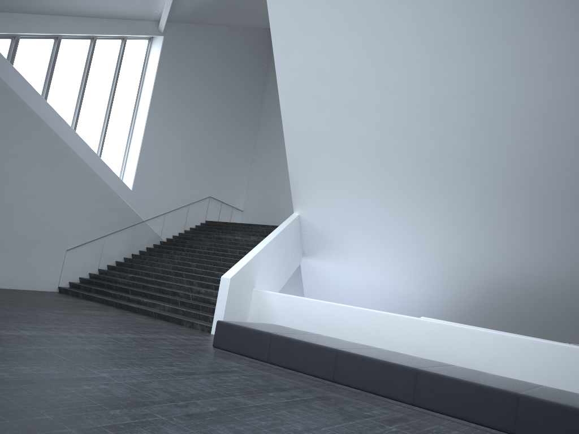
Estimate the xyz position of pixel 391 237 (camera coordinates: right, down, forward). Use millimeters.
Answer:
(2893, 585, 14213)

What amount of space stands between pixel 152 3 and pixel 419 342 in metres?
13.5

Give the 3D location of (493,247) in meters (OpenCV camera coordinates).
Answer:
(4.80, 0.73, 11.81)

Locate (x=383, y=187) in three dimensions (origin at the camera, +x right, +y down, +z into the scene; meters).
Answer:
(2.45, -0.76, 13.12)

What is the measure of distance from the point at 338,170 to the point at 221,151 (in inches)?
409

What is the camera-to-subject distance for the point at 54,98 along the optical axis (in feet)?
49.3

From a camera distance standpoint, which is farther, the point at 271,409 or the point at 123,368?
the point at 123,368

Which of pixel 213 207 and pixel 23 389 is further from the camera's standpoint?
pixel 213 207

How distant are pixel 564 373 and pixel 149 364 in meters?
6.72

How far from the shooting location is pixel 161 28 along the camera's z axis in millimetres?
17979

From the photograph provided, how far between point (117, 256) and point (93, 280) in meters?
1.89

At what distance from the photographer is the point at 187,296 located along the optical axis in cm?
1325

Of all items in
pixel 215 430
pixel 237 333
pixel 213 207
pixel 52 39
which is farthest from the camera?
pixel 213 207

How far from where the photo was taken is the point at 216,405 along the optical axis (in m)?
5.08

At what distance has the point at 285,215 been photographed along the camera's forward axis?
2395 centimetres

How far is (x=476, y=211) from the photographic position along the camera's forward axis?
37.6ft

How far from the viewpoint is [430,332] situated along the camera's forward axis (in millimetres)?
9885

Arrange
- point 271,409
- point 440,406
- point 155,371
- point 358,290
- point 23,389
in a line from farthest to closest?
point 358,290 → point 155,371 → point 440,406 → point 271,409 → point 23,389

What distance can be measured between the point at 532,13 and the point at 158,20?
13.7 metres

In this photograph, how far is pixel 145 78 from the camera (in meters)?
18.4

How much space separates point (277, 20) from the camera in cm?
1188

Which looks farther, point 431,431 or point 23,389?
point 431,431

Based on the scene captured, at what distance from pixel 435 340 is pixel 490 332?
107 centimetres
